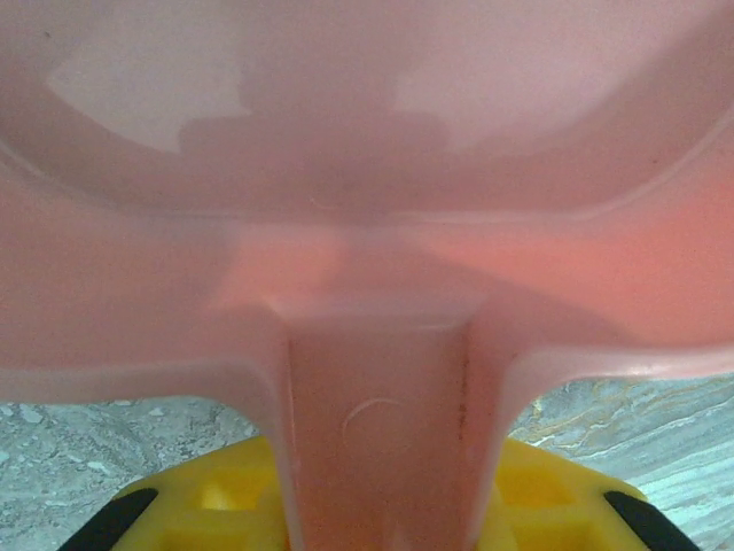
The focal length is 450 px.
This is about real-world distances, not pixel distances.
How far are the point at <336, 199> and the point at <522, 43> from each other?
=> Just about 35 millimetres.
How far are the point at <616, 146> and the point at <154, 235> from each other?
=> Just about 72 millimetres.
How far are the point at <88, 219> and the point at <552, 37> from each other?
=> Just about 72 millimetres.
